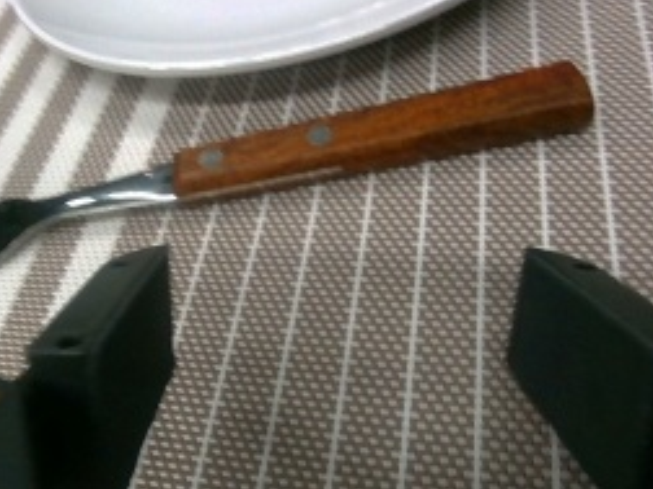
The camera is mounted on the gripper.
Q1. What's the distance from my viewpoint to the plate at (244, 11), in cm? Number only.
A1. 17.6

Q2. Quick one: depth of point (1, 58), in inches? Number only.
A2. 7.7

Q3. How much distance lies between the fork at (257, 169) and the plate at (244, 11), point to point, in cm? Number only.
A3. 7.1

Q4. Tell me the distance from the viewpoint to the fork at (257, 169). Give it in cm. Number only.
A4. 13.3

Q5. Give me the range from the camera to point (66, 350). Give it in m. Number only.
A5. 0.065

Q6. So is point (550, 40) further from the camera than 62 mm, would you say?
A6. yes

